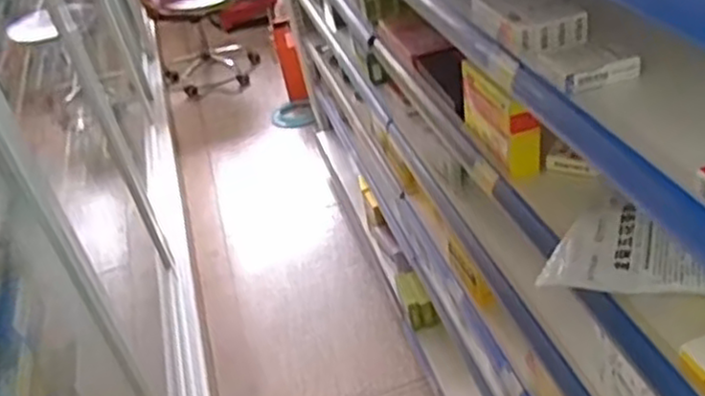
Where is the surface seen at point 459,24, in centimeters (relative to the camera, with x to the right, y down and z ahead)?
(15.2, -23.9, 99.8)

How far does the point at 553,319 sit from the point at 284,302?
1.48m

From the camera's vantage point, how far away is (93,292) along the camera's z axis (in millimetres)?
1217

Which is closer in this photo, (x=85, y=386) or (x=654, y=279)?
(x=654, y=279)

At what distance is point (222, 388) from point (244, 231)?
0.86 meters

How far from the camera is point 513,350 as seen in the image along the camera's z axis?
122.2 centimetres

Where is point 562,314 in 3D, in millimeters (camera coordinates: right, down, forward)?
(309, 170, 1009)

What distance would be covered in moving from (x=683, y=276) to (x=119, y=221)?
242.5 cm

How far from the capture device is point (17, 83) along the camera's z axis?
2.12 m

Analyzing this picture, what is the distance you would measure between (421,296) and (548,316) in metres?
0.89

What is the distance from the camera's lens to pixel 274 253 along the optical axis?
8.760 feet

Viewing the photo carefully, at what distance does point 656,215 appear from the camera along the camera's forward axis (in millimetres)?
596

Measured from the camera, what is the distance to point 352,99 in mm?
2187

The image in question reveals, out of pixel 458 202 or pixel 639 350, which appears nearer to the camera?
pixel 639 350

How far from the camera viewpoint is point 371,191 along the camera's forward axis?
227.9 cm

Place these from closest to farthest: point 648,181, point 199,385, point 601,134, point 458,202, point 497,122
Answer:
point 648,181 → point 601,134 → point 497,122 → point 458,202 → point 199,385

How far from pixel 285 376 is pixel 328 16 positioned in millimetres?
1094

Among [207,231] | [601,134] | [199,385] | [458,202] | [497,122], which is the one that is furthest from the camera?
[207,231]

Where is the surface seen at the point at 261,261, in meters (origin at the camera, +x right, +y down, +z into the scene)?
(-0.306, 0.230, 2.627)

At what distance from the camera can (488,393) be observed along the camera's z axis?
4.951ft

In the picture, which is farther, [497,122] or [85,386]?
[85,386]

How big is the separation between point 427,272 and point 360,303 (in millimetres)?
523

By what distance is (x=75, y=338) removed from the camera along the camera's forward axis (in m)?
1.39
